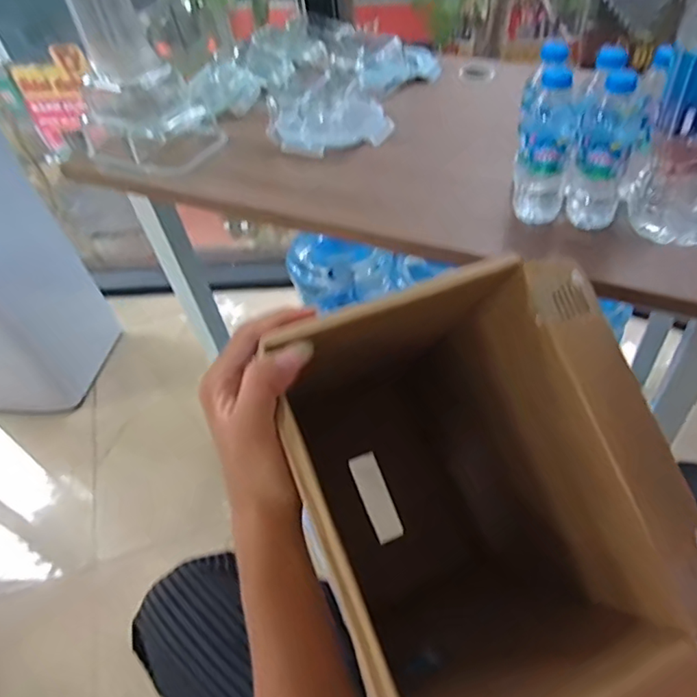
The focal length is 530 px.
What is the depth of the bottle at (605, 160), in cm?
60.7
